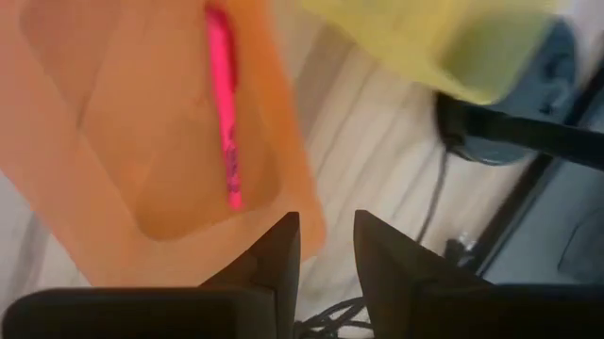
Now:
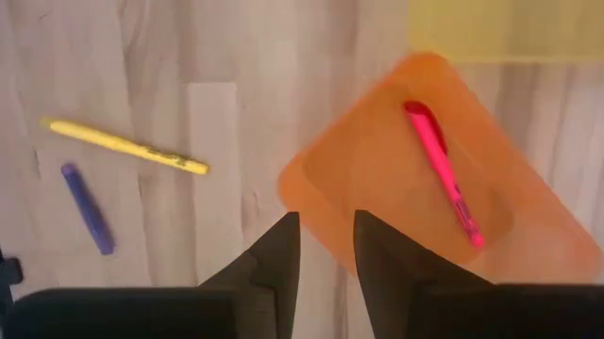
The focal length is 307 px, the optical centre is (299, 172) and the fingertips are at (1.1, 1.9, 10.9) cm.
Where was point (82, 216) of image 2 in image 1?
out of view
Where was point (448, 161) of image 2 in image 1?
[233, 99]
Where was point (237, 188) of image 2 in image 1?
out of view
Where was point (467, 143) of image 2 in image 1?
[262, 91]
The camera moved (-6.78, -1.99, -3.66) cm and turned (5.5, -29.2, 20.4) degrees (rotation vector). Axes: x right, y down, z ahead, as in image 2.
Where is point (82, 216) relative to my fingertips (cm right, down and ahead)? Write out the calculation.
Same point in image 1: out of view, so can't triangulate
Estimated depth ≈ 27.3 cm
Right of the camera ≈ -19.5 cm
Down from the camera ≈ 4.0 cm
Offset = (right, down, depth) - fingertips = (-19.5, 4.0, 27.3) - (1.1, 1.9, 10.9) = (-20.6, 2.1, 16.4) cm
If I closed now, would that point be between the fingertips? no
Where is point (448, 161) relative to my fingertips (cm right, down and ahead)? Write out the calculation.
Same point in image 1: (233, 99)
Lens distortion: small
Without the rotation = (233, 99) rotated by (-5.5, 29.2, -20.4) degrees = (373, 128)
Disparity in x = 373 - 448 = -75 px
Pixels from centre = 373 - 299 = 74 px
Depth = (focal length × move right - pixels from centre × move ahead) / disparity = (307 × (-6.78) - 74 × (-3.66)) / (-75) = (-2081.46 - (-270.84)) / (-75) = -1810.62 / (-75) = 24.1 cm
Right of the camera = (x - centre x) × depth / focal length = (448 - 299) × 24.1 / 307 = 11.7 cm
Down from the camera = (y - centre y) × depth / focal length = (161 - 172) × 24.1 / 307 = -0.9 cm
Offset = (right, down, depth) - fingertips = (11.7, -0.9, 24.1) - (1.1, 1.9, 10.9) = (10.6, -2.8, 13.2) cm
If I closed now, would that point be between the fingertips? no
